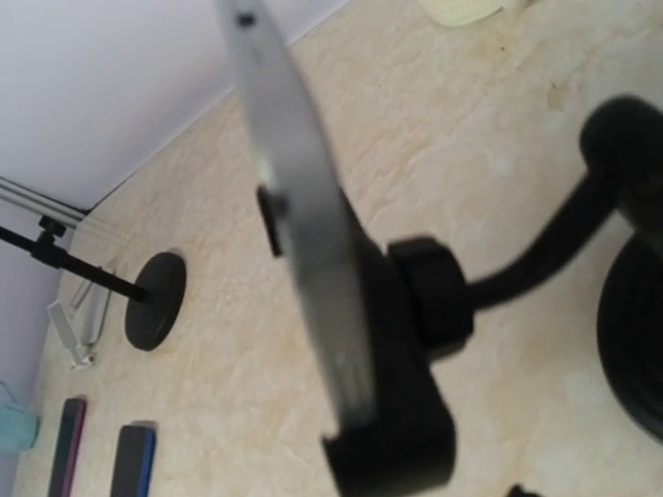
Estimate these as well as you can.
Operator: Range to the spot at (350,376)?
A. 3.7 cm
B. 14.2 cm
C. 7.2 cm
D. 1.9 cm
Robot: C
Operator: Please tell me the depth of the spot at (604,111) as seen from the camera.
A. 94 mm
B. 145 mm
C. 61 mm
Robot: A
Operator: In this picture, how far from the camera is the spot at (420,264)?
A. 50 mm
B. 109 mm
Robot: B
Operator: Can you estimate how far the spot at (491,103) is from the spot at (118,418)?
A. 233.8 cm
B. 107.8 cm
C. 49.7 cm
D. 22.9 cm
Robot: C
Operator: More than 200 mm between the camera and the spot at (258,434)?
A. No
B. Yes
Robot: B
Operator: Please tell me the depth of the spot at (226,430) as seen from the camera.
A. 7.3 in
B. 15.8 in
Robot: B
